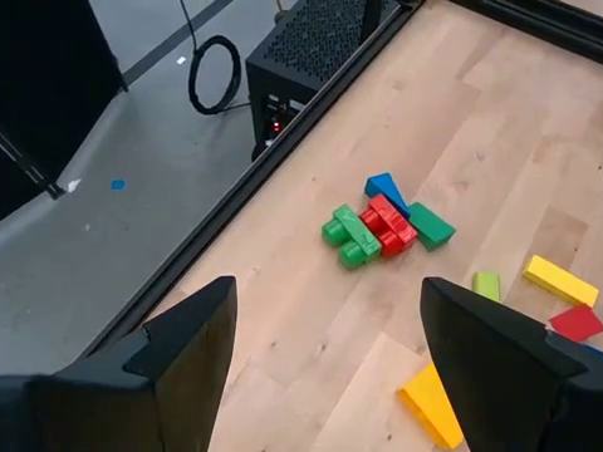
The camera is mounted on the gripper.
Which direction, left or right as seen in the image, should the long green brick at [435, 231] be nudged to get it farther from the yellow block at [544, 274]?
Left
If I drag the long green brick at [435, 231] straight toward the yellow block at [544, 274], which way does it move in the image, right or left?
Right
